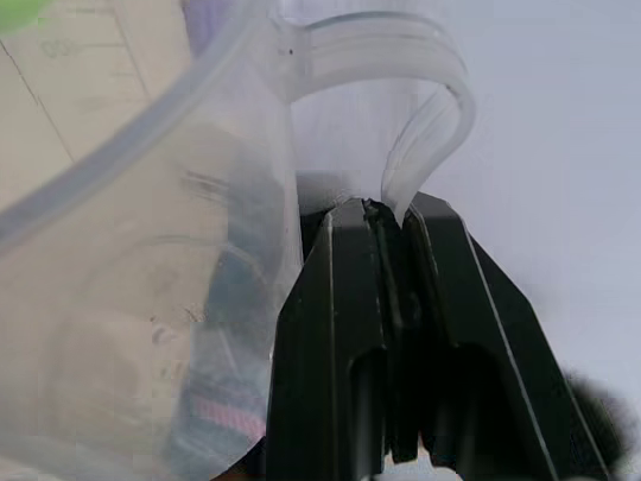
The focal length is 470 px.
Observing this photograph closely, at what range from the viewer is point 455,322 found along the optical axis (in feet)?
0.184

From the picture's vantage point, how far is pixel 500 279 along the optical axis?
62 mm

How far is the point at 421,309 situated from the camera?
0.201 feet

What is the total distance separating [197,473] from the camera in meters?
0.110

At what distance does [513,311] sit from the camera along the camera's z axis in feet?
0.192

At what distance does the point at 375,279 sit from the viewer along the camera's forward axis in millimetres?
62

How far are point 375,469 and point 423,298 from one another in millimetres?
23

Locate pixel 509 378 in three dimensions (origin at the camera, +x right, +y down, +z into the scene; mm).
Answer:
(22, 16, 53)

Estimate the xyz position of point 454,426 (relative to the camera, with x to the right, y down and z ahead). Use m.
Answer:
(0.017, 0.024, 0.059)

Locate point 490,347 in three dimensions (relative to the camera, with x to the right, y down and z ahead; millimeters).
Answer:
(20, 13, 54)

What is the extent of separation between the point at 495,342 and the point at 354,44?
0.046 metres

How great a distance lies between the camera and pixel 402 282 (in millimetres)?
64

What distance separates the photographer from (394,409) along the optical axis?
0.061m

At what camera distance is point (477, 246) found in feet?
0.217
